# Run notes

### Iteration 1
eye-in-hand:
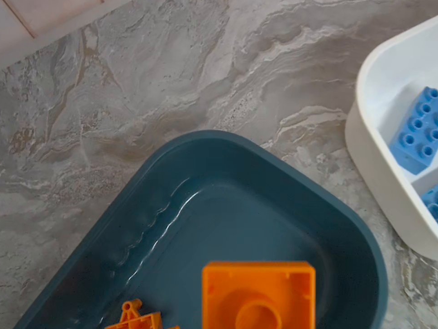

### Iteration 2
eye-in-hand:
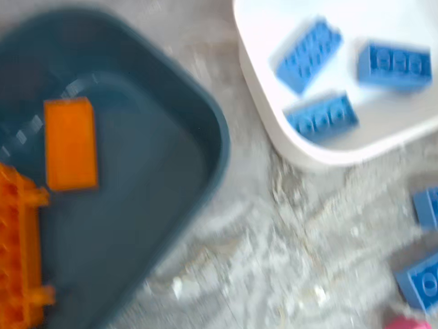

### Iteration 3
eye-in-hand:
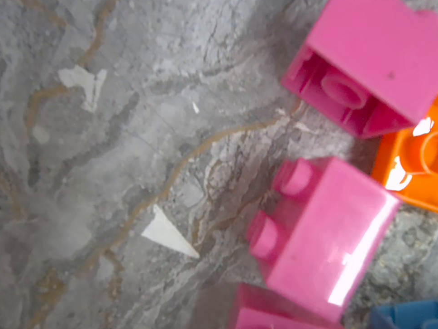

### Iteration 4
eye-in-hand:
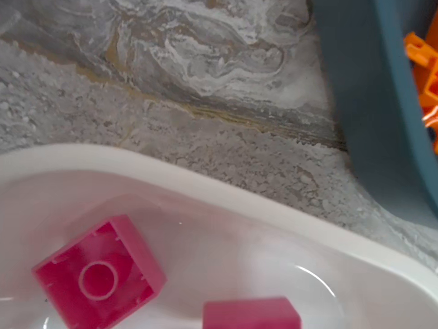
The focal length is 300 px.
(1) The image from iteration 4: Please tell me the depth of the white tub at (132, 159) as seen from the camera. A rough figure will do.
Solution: 0.08 metres
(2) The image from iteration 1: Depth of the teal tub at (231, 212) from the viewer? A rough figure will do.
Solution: 0.24 metres
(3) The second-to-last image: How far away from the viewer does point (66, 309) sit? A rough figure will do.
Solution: 0.10 metres
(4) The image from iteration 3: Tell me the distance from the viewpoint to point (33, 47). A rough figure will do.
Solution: 0.10 metres
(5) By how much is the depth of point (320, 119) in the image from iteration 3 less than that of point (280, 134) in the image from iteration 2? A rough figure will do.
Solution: 0.12 metres
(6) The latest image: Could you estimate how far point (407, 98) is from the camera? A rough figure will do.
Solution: 0.08 metres
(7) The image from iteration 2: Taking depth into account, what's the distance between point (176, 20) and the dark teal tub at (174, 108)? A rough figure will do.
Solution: 0.09 metres
